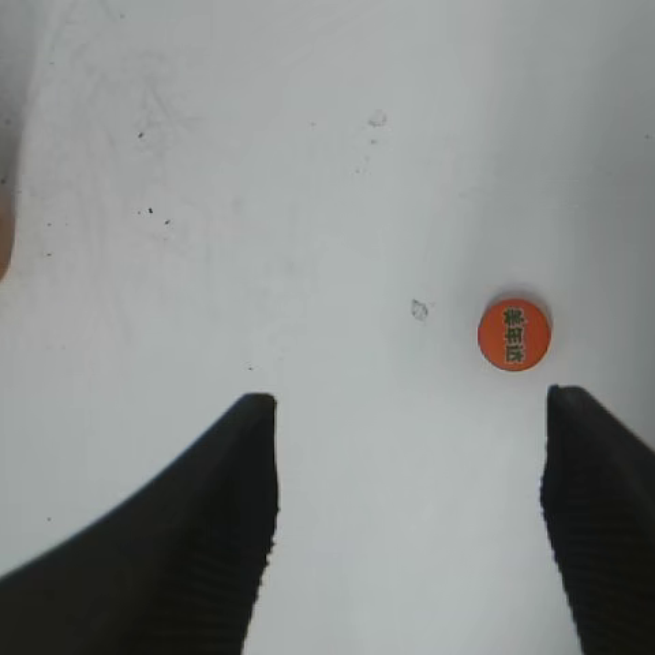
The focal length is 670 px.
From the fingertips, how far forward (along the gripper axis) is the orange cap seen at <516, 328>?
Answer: 13.1 cm
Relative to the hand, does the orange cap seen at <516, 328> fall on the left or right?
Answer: Right
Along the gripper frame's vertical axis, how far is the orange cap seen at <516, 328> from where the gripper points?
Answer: Down: 4.3 cm
